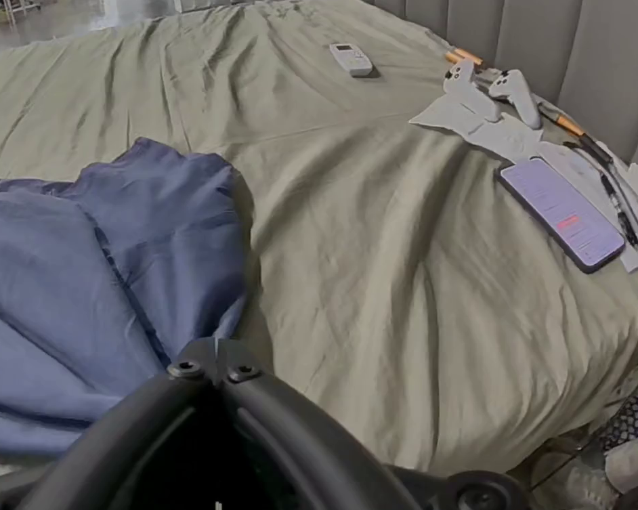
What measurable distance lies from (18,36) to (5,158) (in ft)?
12.957

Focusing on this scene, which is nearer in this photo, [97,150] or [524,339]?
[524,339]

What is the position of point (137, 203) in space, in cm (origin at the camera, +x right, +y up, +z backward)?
(-17.0, 4.6, -33.1)

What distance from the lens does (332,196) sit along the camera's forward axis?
0.379 meters

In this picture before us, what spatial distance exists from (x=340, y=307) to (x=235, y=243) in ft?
0.321

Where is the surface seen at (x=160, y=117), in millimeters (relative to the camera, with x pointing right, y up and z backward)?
(-211, 185, -464)

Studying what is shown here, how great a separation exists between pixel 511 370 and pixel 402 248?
0.139m

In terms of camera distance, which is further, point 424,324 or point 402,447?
point 424,324

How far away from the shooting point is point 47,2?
3636mm

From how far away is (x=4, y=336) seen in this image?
212 millimetres

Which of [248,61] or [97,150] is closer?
[97,150]

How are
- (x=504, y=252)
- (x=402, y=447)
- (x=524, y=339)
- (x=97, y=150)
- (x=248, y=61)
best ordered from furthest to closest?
1. (x=248, y=61)
2. (x=97, y=150)
3. (x=504, y=252)
4. (x=524, y=339)
5. (x=402, y=447)

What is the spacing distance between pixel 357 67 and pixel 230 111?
24.1 cm

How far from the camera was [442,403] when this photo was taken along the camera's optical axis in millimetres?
250

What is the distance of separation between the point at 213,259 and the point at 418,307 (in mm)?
163

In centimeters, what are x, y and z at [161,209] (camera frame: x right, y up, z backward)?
(-14.3, 3.9, -32.8)

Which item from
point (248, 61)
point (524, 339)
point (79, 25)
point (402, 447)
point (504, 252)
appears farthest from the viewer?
point (79, 25)

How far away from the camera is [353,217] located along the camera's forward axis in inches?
14.18

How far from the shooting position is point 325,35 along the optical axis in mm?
729

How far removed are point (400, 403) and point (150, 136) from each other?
0.405 meters

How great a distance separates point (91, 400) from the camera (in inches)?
7.86

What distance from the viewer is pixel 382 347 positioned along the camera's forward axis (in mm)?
274

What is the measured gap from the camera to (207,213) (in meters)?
0.325
